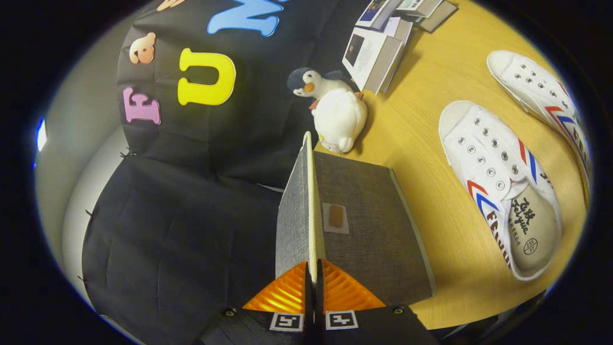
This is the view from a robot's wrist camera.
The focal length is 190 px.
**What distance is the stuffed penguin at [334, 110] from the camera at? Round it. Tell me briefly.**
Close to 44 centimetres.

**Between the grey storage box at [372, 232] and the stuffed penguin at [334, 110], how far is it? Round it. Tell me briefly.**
roughly 35 centimetres

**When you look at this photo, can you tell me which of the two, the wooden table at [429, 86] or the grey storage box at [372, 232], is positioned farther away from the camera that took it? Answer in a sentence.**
My answer is the wooden table.

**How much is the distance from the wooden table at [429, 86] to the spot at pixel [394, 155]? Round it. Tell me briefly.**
Looks like 17 centimetres.

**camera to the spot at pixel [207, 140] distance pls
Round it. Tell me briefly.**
96 centimetres from the camera.

